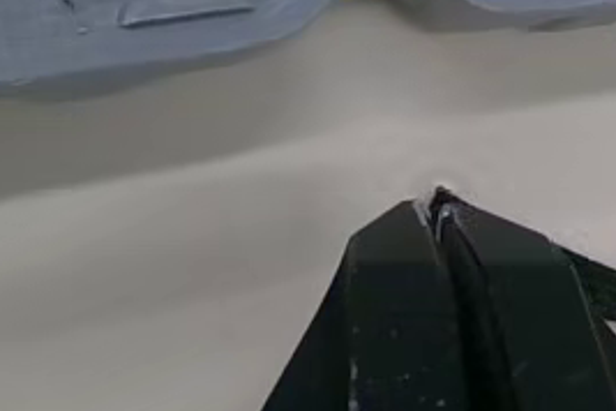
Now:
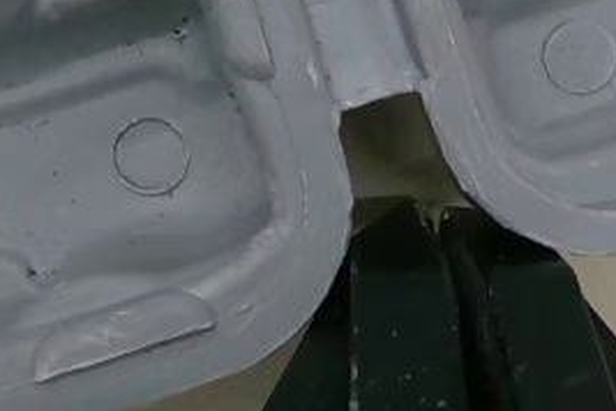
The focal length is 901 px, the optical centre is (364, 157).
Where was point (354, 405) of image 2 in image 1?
on the gripper
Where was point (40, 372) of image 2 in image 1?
moved
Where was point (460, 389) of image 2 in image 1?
on the gripper
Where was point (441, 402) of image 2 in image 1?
on the gripper
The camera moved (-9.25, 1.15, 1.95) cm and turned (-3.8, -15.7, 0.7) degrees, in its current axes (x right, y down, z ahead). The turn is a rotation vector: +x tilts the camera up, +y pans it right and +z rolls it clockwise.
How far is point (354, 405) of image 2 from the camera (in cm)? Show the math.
Same point in image 1: it moves with the camera, so can't triangulate
Depth by eye ~ 6.5 cm
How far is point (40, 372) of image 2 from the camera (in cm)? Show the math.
Same point in image 1: it moved, so can't triangulate
Depth by eye ~ 7.4 cm
